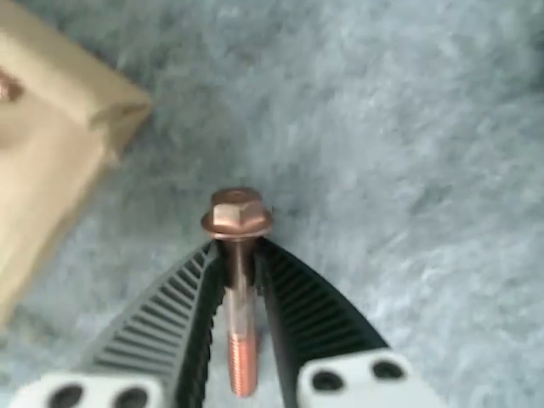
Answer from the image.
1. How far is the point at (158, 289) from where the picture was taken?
Maybe 98 mm.
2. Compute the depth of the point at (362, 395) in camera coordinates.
68 mm from the camera.
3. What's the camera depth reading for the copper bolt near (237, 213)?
I'd estimate 106 mm.
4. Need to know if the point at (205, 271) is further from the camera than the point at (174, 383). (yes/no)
yes
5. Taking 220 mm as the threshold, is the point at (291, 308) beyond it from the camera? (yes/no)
no
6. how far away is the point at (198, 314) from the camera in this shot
The camera is 92 mm from the point at (198, 314).
